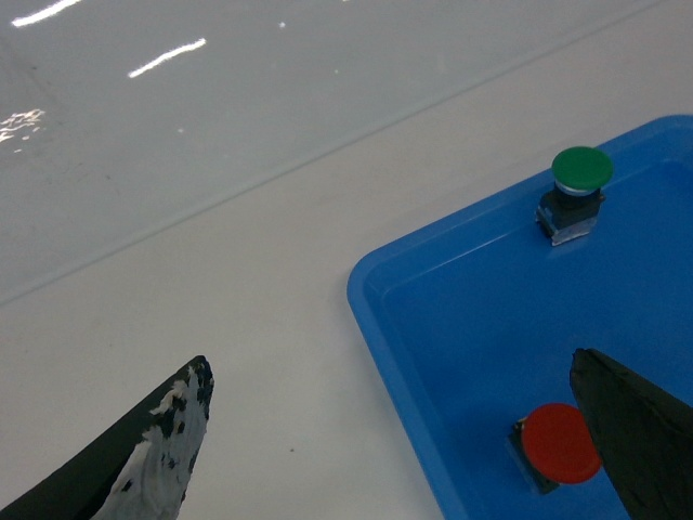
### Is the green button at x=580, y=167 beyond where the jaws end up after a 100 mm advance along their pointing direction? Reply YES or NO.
YES

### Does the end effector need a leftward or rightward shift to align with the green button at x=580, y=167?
right

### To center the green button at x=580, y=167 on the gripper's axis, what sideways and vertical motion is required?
147 mm to the right, 21 mm down

